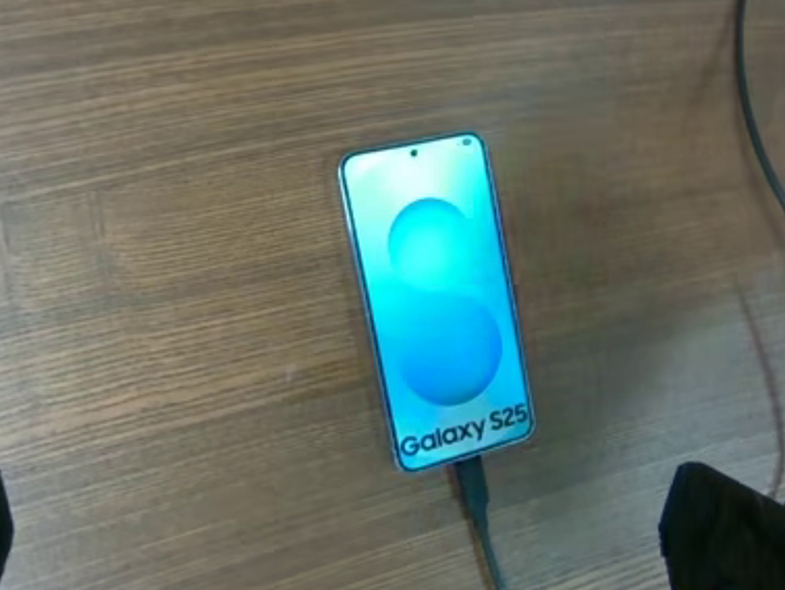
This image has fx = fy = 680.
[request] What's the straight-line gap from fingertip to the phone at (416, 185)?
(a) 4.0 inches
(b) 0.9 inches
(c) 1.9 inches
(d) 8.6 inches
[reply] d
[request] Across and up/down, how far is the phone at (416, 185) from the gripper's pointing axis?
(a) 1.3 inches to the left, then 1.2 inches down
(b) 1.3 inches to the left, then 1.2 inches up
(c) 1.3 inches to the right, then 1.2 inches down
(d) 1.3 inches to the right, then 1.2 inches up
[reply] c
